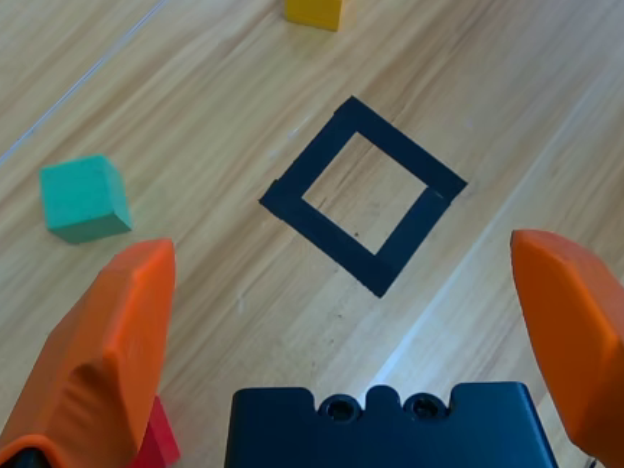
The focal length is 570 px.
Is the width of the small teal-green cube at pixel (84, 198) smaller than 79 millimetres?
yes

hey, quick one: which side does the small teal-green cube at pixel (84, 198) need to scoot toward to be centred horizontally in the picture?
right

